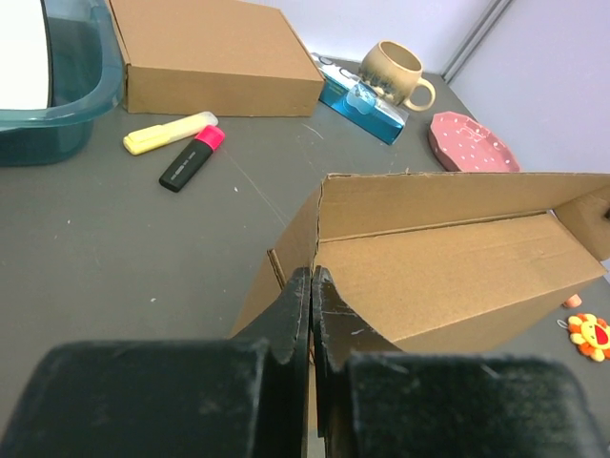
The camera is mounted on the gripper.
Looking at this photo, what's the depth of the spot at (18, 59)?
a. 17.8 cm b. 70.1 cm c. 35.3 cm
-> c
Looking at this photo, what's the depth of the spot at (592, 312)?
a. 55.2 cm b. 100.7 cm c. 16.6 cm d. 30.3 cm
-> a
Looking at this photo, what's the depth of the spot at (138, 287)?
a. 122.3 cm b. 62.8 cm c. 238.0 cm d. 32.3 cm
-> d
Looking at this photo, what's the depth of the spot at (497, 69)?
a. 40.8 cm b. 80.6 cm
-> b
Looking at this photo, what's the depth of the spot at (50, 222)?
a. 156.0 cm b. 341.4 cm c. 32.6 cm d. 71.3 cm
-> c
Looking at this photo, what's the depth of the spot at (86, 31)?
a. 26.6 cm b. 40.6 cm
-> b
